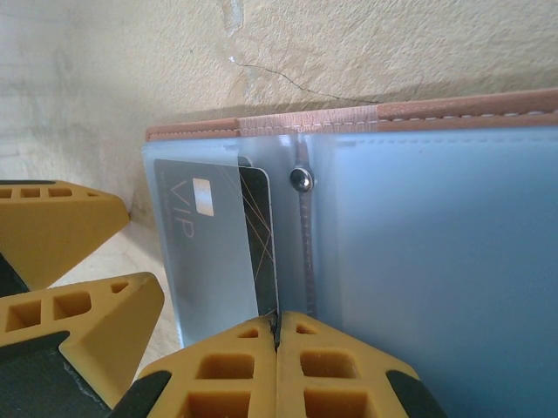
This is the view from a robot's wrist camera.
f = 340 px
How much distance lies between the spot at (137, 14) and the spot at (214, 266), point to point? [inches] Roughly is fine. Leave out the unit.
4
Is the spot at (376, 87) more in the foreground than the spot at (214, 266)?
yes
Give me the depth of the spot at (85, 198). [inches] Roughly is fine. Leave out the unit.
7
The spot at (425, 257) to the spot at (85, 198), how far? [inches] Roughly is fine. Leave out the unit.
6
